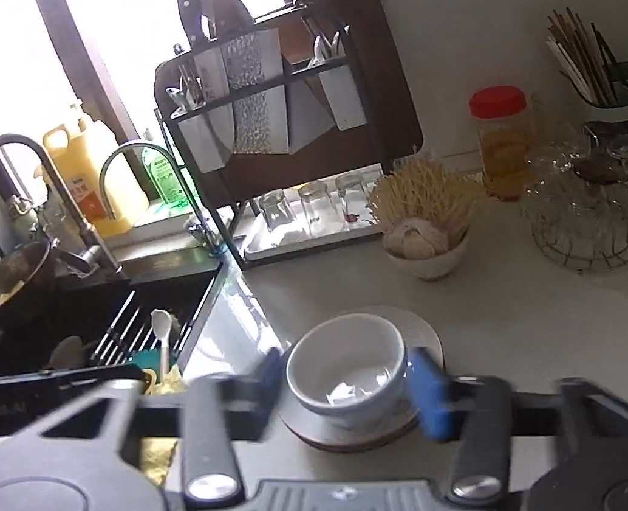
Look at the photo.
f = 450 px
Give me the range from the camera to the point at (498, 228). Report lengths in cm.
62.6 centimeters

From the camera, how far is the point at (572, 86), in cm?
58.7 centimeters

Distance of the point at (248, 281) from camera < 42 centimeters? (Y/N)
N

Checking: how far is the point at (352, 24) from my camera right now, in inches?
24.0 inches

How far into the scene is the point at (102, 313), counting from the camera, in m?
0.987 meters

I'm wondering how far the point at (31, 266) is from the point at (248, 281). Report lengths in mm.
689 millimeters

